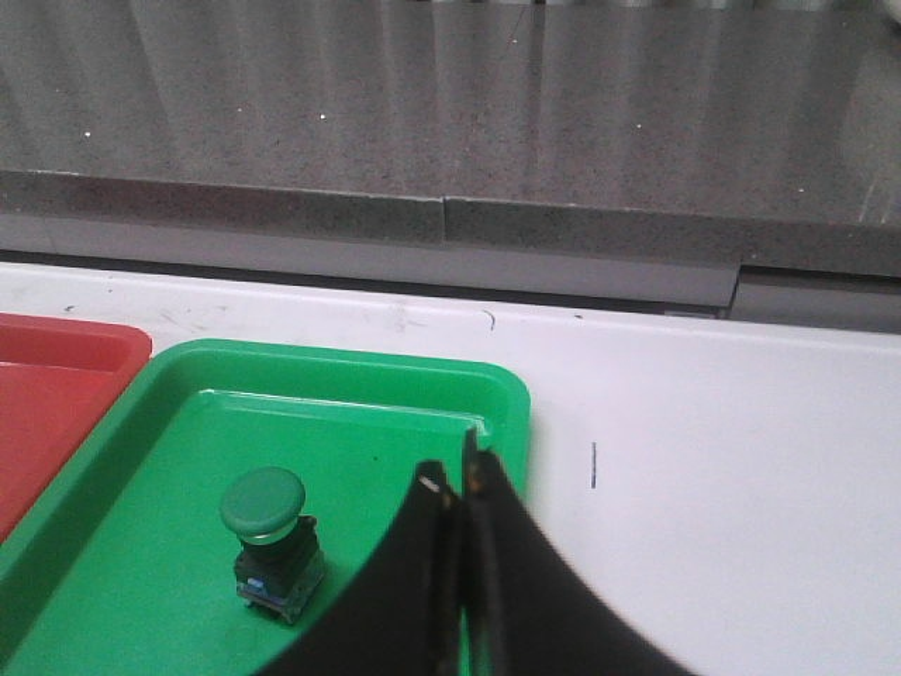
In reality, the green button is 35 millimeters wide.
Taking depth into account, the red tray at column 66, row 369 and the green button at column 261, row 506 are 284 millimeters apart.
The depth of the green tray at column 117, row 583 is 368 millimeters.
